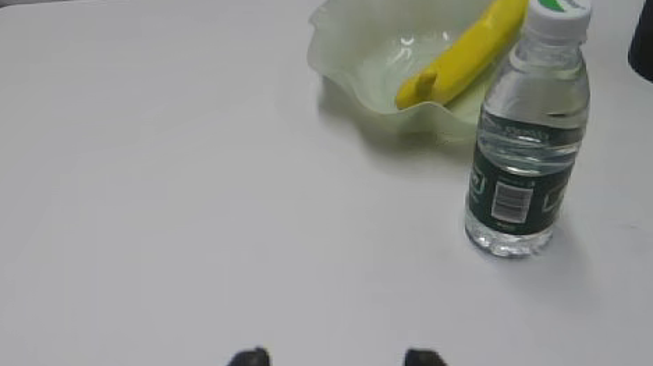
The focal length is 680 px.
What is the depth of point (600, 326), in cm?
40.7
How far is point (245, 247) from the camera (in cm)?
46.2
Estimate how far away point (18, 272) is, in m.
0.458
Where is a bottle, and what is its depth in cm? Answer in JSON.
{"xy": [533, 116], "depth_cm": 36.5}
